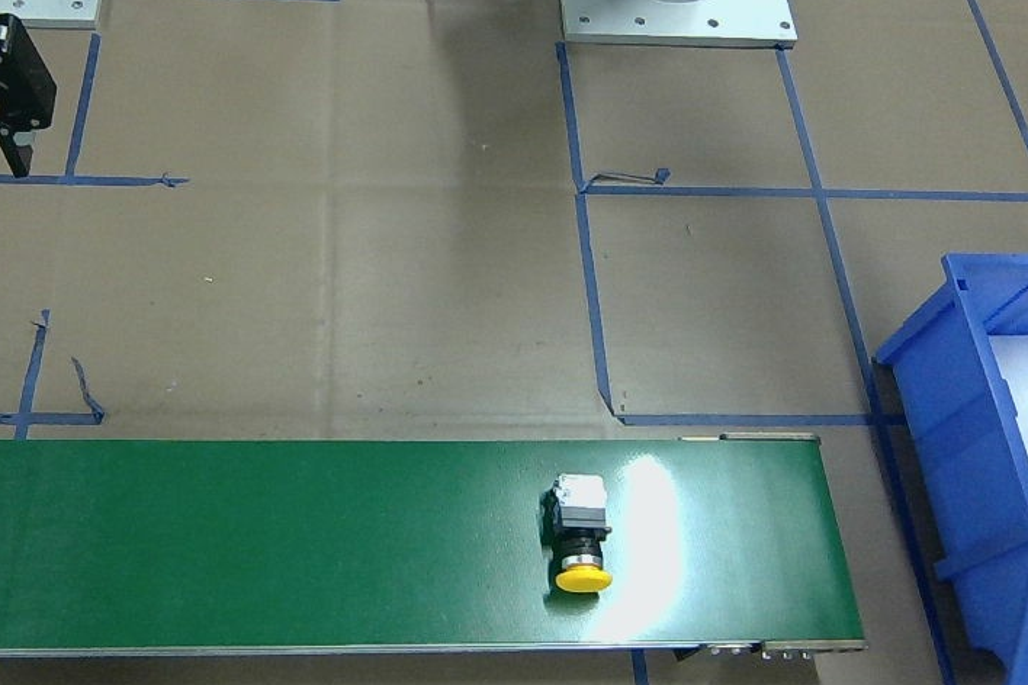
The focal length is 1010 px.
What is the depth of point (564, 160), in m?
1.000
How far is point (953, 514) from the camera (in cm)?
81.2
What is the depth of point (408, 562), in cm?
73.5
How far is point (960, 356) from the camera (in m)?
0.798
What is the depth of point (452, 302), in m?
0.913
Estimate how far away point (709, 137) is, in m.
1.029
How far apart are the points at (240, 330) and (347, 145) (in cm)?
22.1
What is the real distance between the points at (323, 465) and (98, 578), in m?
0.177
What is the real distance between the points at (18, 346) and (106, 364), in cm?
7.8
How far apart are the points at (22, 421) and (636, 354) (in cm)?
52.9
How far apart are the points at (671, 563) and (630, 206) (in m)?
0.368
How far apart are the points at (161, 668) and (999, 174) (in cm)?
91.6
